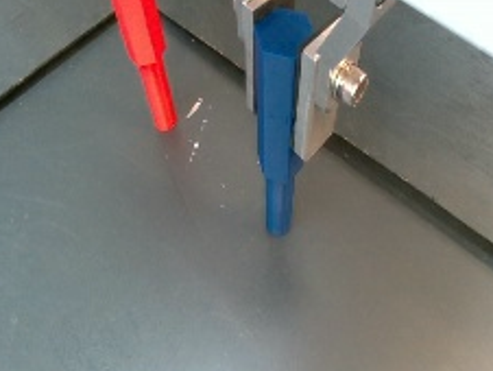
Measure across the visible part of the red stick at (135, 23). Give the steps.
Actual size ≈ 2.0 cm
Opposite edges: (121, 27), (157, 18)
Apparent size = √((157 - 121)² + (27 - 18)²) = 37 px
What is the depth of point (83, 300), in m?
0.183
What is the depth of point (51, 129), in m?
0.243
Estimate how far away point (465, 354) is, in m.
0.165
